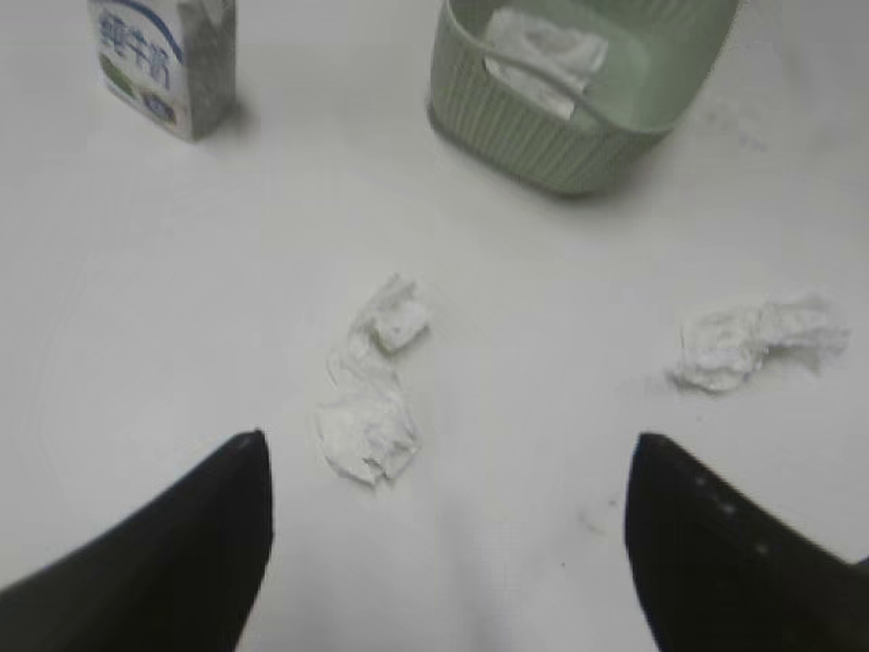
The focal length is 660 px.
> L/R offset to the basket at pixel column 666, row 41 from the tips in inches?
6.1 inches right
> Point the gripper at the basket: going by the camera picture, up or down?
Up
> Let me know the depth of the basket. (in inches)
18.6 inches
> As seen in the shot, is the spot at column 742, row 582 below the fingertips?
Yes
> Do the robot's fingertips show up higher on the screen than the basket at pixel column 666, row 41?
No
